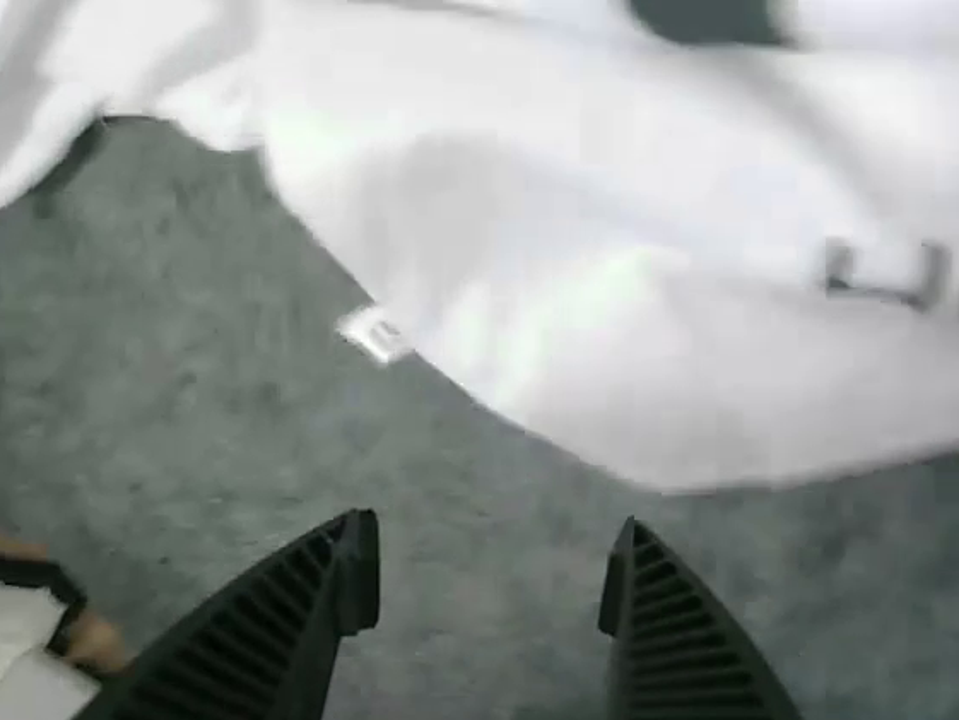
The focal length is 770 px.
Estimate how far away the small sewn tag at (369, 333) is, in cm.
18.0
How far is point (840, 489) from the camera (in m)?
0.180
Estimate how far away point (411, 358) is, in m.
0.177
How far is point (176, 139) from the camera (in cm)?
15.8
